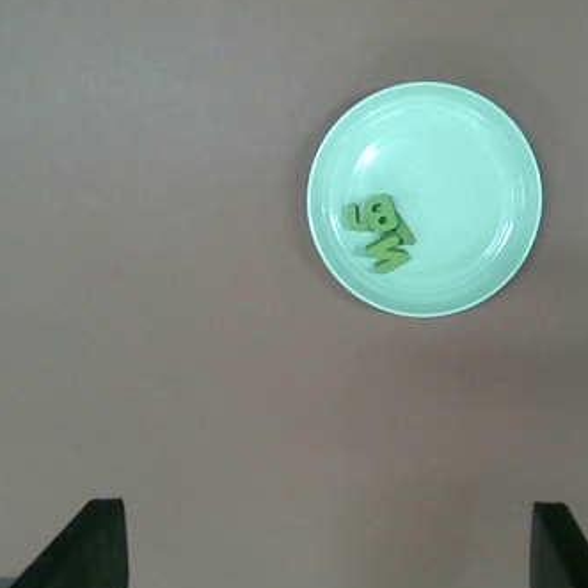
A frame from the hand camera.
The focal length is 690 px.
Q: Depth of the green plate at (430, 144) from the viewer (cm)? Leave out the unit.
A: 60.1
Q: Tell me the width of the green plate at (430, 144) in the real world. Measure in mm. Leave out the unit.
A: 199
